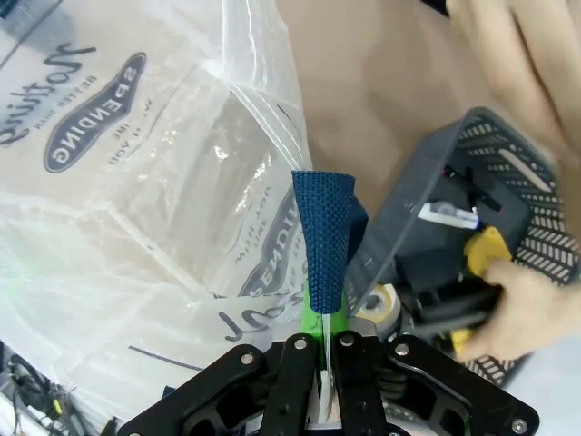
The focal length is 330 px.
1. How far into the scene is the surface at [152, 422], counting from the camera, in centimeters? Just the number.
6.8
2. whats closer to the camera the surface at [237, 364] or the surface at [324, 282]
surface at [237, 364]
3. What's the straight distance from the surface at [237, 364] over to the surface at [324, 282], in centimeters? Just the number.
4.1
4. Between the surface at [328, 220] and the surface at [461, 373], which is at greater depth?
surface at [328, 220]
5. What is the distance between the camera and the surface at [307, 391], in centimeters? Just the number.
8.1
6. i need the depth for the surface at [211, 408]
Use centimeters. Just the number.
7.9
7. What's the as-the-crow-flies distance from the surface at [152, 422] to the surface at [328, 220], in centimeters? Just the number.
8.3
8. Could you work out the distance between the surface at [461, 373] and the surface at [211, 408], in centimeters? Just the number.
7.1
